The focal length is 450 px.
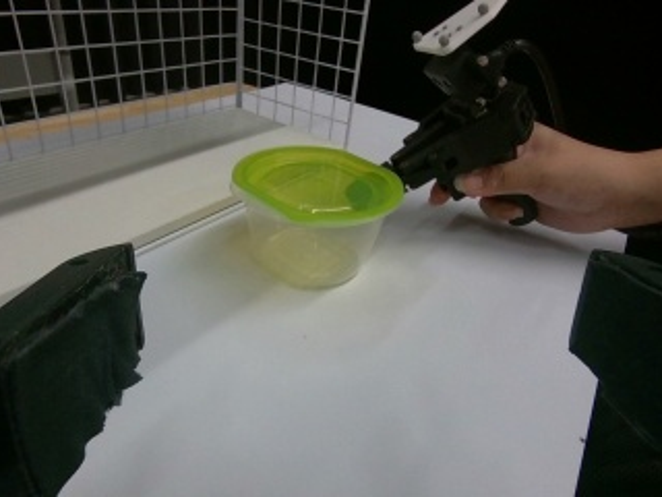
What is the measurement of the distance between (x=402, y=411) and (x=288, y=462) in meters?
0.062

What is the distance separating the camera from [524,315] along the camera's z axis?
29.7 cm

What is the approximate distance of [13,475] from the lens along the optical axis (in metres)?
0.058

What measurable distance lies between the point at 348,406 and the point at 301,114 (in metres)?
0.437

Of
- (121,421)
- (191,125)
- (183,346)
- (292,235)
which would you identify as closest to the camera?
(121,421)

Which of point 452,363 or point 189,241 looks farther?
point 189,241

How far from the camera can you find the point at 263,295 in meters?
0.278

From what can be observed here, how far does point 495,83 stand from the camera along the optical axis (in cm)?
29.1

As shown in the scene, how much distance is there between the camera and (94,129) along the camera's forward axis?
459 mm

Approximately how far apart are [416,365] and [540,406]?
6.5 cm

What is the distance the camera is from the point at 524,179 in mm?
321

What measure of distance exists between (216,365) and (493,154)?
225mm

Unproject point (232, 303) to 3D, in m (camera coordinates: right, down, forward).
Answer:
(-0.059, 0.033, 0.266)

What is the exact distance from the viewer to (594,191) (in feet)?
1.053

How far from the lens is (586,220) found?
343 mm

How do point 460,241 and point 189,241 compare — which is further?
point 460,241

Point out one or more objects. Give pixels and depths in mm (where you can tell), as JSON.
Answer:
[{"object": "lime-green lid", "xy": [317, 187], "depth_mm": 323}, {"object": "white wire rack", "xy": [301, 52]}]

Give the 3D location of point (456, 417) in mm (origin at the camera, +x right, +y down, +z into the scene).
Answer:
(61, 83, 221)
